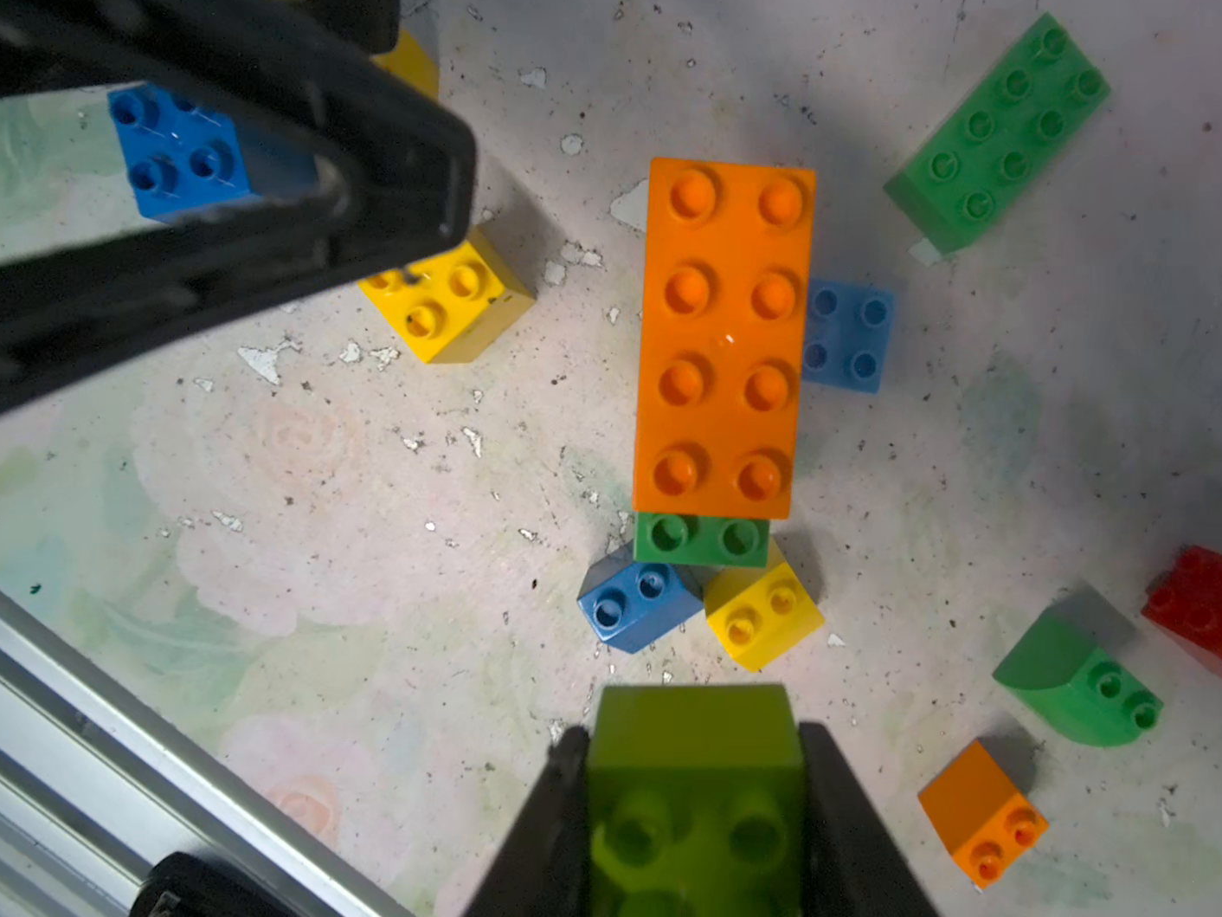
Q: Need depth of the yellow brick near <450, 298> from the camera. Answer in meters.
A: 0.165 m
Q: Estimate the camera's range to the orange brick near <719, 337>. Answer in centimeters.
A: 11.1 cm
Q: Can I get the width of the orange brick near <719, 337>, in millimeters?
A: 31 mm
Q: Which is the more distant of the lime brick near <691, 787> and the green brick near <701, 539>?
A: The green brick
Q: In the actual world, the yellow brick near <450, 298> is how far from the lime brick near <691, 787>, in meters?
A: 0.133 m
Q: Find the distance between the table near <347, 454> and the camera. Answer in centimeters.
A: 21.0 cm
